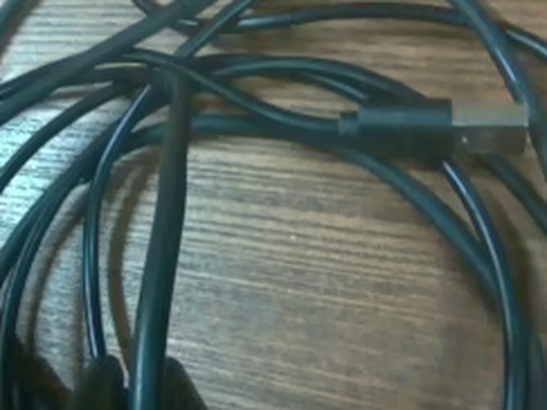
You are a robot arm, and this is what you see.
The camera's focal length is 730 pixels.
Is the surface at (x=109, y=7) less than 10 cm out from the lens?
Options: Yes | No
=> No
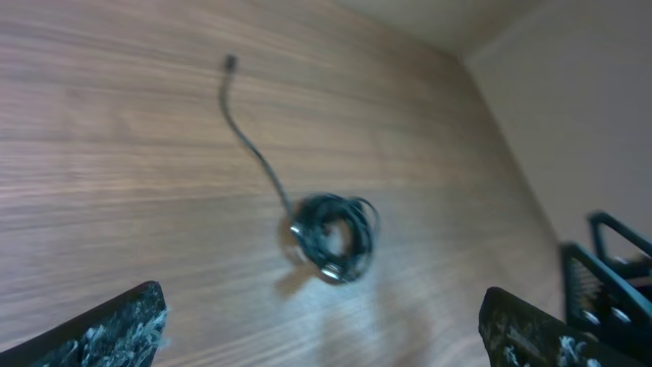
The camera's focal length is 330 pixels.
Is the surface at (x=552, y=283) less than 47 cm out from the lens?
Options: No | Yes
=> No
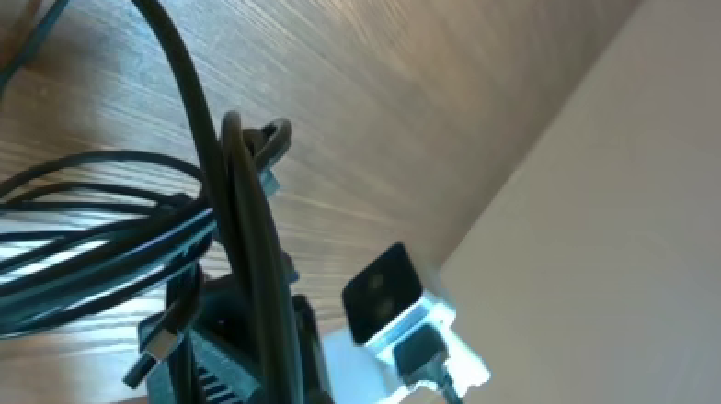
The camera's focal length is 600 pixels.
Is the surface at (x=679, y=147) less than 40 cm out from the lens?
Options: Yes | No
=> No
